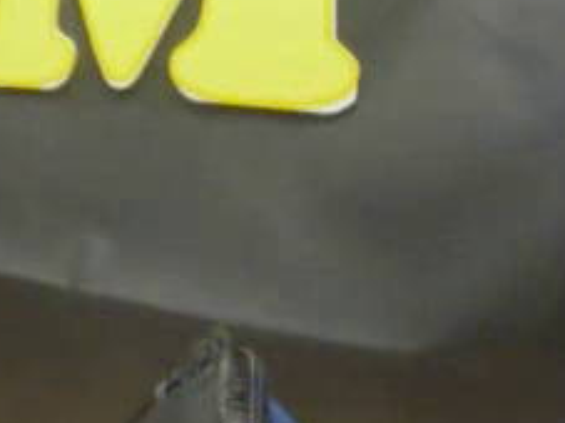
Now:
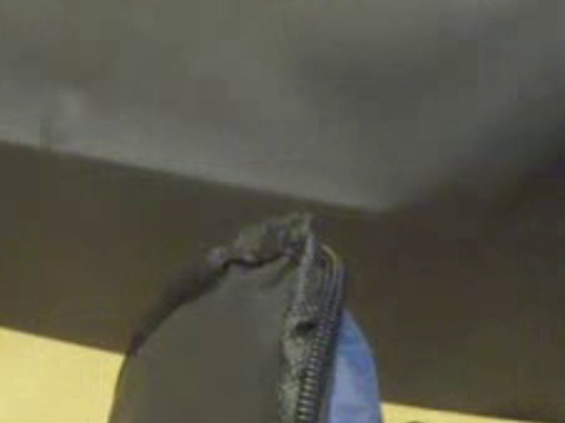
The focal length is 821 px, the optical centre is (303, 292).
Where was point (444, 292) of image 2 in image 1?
out of view
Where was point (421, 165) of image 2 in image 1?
[457, 299]
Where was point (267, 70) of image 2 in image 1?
[293, 204]
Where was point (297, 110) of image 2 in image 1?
[325, 245]
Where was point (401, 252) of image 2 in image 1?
[440, 390]
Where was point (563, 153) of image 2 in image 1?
out of view
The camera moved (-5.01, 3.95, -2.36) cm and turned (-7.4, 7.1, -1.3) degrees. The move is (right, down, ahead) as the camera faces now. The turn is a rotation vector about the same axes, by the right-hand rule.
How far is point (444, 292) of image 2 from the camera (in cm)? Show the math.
Same point in image 1: out of view, so can't triangulate
Estimated depth ≈ 63.0 cm
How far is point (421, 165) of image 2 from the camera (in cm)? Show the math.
Same point in image 1: (457, 299)
Lens distortion: too large to triangulate
Estimated depth ≈ 59.6 cm
